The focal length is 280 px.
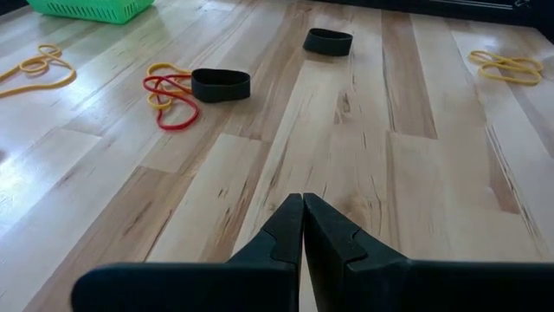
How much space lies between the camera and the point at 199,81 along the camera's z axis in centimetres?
25.6

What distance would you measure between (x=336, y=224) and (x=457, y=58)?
36.0 cm

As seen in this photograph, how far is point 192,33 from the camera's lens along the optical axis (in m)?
0.356

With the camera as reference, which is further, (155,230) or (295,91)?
(295,91)

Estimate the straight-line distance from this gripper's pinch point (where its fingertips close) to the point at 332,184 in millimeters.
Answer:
92

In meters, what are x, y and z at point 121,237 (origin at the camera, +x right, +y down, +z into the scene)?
(-0.092, 0.047, 0.163)

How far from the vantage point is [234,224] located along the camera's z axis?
172 millimetres

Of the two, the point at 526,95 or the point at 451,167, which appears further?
the point at 526,95

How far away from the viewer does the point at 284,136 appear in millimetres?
229

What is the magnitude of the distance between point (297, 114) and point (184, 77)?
0.123 metres

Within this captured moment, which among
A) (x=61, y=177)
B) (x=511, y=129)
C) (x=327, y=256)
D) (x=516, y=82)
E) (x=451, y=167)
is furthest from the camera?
(x=516, y=82)

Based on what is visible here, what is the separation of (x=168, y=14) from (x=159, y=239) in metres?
0.355

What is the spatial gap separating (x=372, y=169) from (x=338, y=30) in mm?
251

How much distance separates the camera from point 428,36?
37.8 centimetres

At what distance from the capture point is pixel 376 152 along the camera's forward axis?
8.68 inches

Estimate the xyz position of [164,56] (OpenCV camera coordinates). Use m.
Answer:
(-0.129, -0.114, 0.313)

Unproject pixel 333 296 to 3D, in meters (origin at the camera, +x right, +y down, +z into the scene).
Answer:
(0.013, 0.034, 0.068)

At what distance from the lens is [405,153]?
0.725 ft

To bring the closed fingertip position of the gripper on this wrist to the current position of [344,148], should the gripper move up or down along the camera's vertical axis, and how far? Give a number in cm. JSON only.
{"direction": "up", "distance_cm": 2.7}

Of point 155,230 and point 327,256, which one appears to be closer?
point 327,256

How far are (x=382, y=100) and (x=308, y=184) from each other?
0.429 feet

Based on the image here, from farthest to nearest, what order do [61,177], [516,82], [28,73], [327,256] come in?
[516,82] → [28,73] → [61,177] → [327,256]

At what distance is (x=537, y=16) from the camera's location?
1.334 feet

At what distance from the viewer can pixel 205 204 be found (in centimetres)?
18.2

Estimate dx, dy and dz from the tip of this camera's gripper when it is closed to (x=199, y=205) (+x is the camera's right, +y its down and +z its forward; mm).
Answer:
(-61, 11, 71)

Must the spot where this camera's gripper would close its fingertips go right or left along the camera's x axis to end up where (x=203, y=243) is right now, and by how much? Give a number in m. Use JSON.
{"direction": "left", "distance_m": 0.054}

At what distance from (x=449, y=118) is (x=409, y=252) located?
15.3cm
